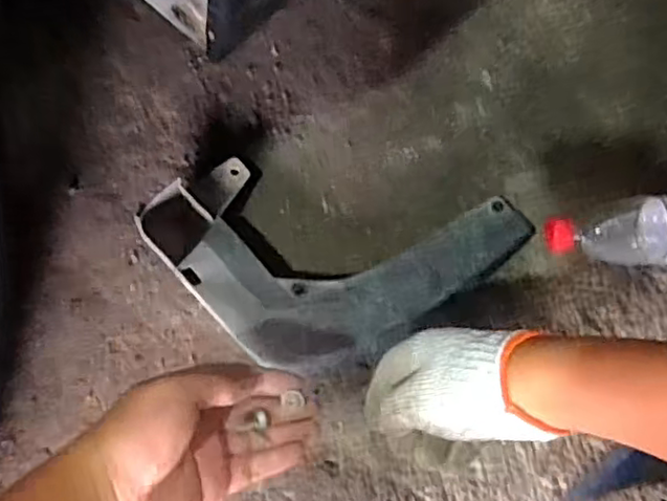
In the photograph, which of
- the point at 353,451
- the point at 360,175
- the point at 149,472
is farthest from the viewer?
the point at 360,175

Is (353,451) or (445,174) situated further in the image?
(445,174)

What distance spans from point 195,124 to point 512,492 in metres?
0.477

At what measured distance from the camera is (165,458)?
1.235 feet

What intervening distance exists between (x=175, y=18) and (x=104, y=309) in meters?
0.314

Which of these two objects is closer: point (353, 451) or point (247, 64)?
point (353, 451)

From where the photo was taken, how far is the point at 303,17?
780 millimetres

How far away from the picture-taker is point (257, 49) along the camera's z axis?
2.499ft

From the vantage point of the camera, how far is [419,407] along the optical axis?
40.2 centimetres

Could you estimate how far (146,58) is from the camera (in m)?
0.751

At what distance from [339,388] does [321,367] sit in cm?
6.3

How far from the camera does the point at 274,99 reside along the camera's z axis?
2.427 ft

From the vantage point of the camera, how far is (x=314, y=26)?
2.542ft

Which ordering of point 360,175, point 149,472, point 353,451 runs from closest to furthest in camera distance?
point 149,472, point 353,451, point 360,175

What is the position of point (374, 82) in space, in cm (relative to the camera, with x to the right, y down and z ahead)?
(4.5, -18.5, 75.0)

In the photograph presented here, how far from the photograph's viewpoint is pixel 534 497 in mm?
596

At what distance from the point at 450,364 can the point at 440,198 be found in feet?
1.076

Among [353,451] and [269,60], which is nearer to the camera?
[353,451]

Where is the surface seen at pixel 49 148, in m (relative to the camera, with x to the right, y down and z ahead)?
(-0.291, -0.105, 0.699)

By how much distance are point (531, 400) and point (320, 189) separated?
0.382 m

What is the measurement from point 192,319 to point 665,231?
451 mm

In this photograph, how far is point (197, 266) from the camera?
1.954ft

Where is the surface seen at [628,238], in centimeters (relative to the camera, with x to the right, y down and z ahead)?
(29.3, -1.2, 67.6)
